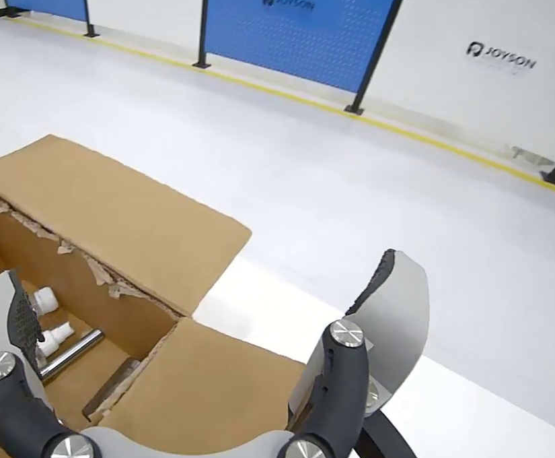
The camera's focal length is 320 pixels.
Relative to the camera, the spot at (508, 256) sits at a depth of 181.9cm.
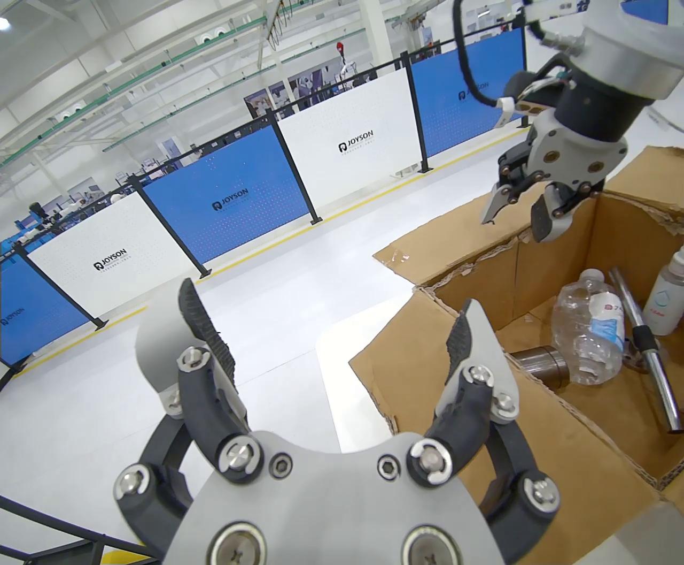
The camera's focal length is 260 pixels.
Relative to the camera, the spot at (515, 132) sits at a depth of 290.3cm.
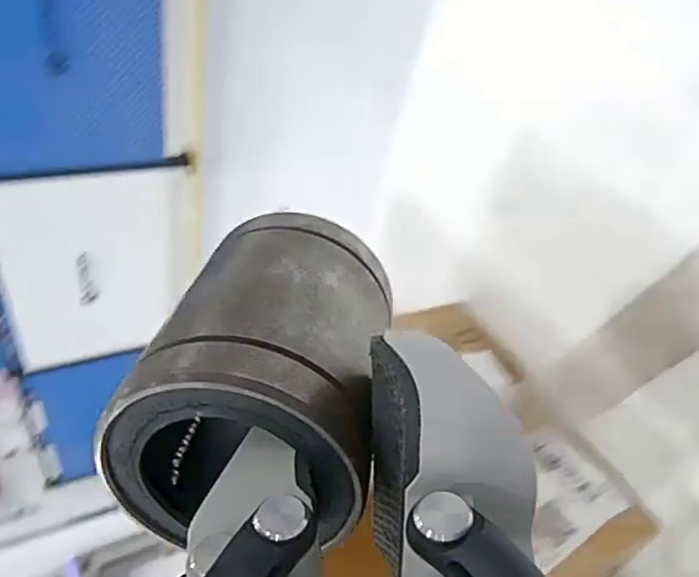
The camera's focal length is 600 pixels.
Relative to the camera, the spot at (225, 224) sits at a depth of 332.2cm.
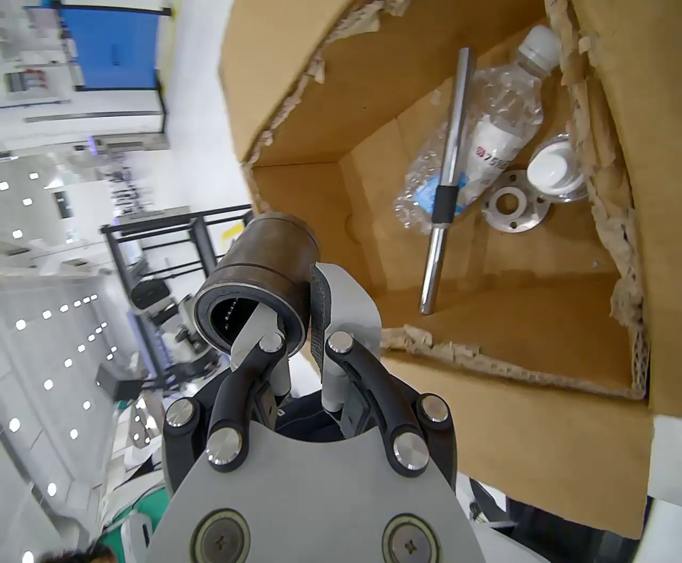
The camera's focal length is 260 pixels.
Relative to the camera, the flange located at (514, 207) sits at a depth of 22.7cm.
